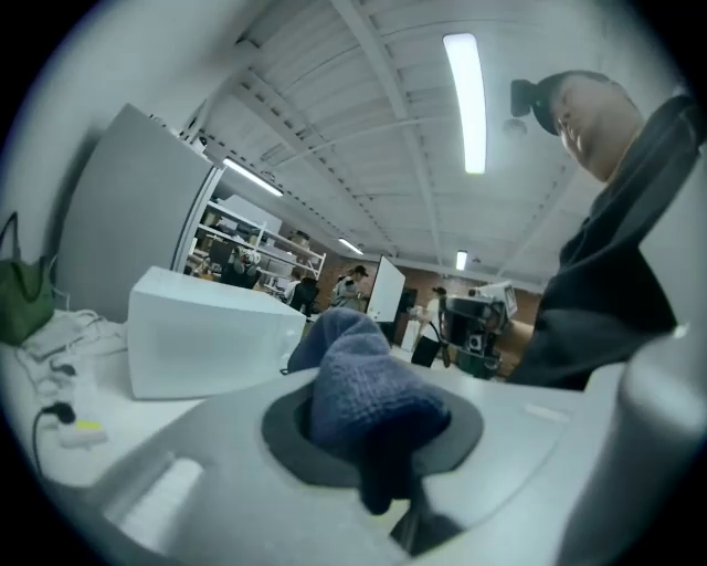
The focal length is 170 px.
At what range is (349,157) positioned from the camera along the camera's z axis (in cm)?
187.9

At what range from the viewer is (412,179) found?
1958 millimetres

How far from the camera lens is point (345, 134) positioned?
59.70 inches

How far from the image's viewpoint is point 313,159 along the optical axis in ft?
6.30

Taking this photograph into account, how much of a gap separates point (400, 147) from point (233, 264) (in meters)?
2.24

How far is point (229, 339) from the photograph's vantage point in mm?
311

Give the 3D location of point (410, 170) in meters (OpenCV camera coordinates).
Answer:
(0.652, -1.404, 1.817)

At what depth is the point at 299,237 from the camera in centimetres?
365.6

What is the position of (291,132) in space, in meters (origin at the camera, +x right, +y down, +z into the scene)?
(-0.810, -1.813, 1.522)

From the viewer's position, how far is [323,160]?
204.6cm

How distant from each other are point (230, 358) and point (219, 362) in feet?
0.09

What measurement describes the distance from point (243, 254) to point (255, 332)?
1.61 m

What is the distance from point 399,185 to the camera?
7.101 feet

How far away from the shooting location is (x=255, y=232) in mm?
2949

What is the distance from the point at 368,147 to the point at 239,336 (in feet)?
7.19

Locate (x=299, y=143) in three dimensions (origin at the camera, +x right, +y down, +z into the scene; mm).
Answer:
(-734, -1751, 1672)
